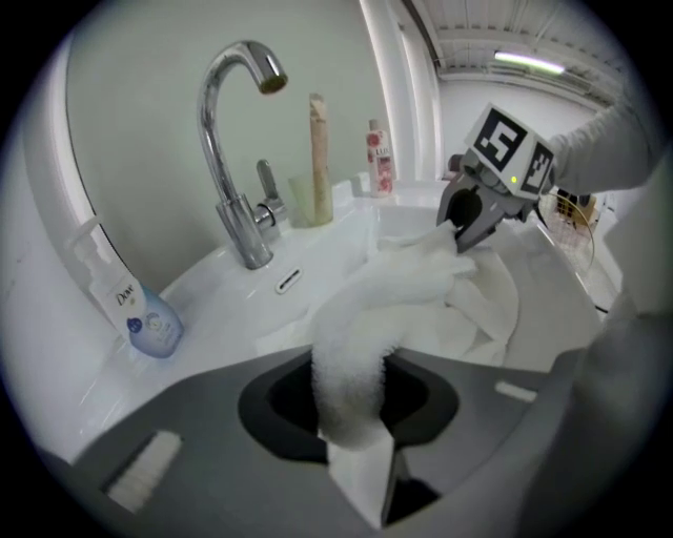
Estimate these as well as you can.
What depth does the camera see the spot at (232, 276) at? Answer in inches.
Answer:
8.6 inches
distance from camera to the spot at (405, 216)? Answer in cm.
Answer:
34.3 centimetres
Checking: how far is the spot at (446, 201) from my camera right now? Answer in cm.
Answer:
19.9 centimetres
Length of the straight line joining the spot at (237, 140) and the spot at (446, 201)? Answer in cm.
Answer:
48.1 centimetres
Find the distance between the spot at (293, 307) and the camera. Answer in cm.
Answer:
23.1 centimetres
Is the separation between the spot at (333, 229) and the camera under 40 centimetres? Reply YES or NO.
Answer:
YES
